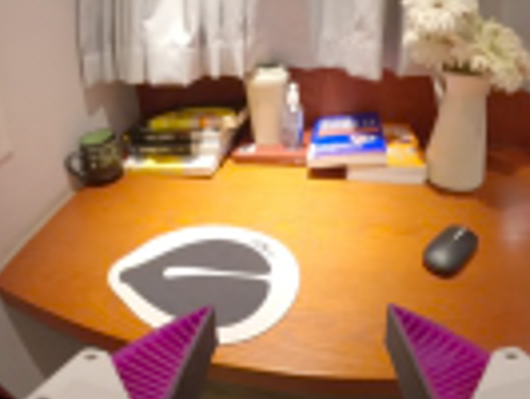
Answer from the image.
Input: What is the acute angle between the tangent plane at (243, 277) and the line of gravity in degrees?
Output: 89°.
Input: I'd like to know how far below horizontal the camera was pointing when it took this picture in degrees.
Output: 33°.
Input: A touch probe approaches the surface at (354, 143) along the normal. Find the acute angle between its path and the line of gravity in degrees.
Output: 6°.
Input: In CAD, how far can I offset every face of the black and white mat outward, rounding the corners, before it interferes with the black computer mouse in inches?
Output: 6.8 inches.
